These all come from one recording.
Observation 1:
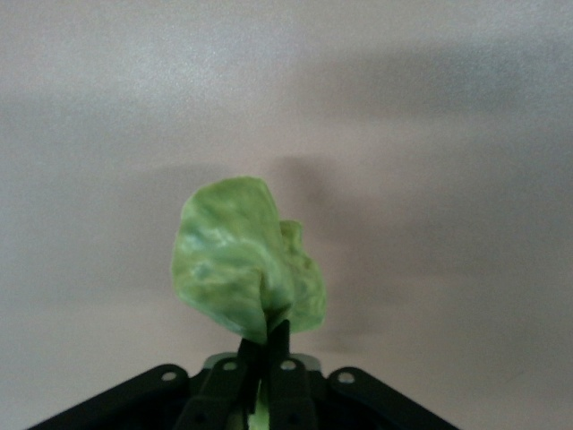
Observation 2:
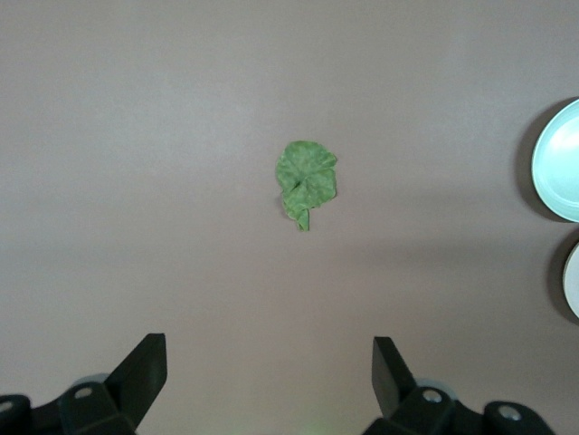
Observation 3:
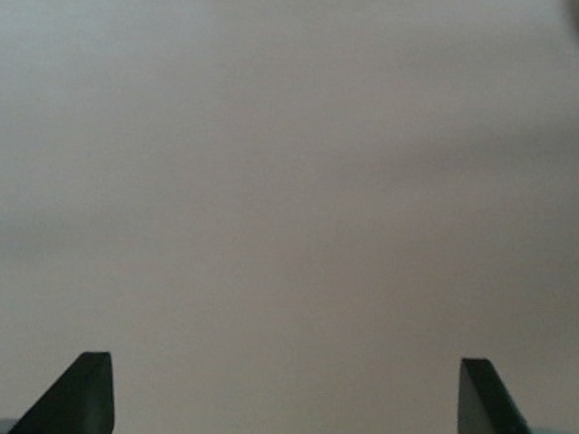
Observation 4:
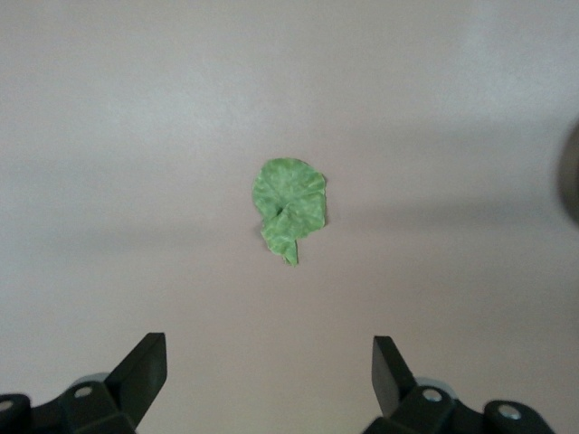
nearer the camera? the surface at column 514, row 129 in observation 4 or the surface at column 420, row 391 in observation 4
surface at column 420, row 391 in observation 4
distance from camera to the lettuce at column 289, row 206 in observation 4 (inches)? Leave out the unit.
18.5
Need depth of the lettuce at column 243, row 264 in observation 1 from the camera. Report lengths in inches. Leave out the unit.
5.4
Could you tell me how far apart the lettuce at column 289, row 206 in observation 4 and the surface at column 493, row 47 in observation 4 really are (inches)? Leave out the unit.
12.0
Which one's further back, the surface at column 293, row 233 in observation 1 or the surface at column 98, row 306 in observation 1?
surface at column 98, row 306 in observation 1
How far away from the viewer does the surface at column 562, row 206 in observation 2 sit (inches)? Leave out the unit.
21.8
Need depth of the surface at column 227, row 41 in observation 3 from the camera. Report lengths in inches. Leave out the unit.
19.4
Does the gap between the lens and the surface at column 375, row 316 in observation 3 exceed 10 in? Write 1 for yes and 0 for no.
1
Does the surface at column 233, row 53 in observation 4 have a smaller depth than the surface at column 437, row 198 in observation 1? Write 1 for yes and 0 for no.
0
